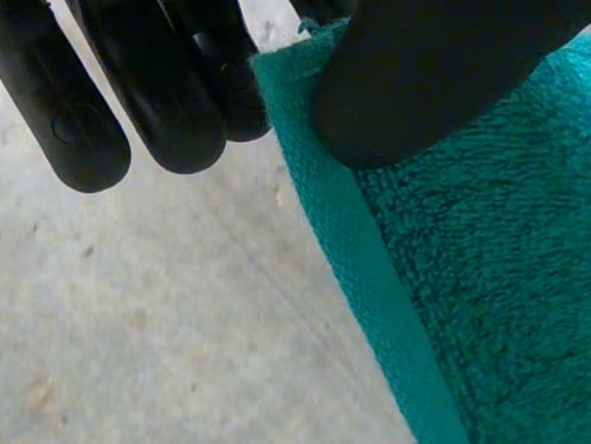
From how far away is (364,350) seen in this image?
0.658 meters

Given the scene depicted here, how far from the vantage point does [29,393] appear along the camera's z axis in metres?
0.587

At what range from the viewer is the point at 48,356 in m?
0.598

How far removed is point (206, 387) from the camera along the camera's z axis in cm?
61.9

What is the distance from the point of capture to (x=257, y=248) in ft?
2.172

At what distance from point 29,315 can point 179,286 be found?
148 millimetres

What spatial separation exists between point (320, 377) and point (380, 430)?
78mm

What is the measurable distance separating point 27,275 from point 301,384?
0.958 ft

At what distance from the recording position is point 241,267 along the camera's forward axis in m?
0.654

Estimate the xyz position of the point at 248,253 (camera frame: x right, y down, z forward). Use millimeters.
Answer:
(-50, 32, 659)

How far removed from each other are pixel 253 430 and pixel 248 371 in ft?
0.181

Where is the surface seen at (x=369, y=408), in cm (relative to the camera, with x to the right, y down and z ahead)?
(7.3, 18.5, 64.5)

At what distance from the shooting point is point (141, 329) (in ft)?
2.035

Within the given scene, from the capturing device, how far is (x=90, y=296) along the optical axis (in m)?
0.618

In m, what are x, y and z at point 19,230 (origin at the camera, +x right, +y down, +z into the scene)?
(-0.279, 0.009, 0.620)

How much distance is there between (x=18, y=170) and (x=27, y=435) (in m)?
0.261

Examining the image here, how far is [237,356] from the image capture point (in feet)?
2.072

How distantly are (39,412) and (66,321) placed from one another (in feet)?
0.282
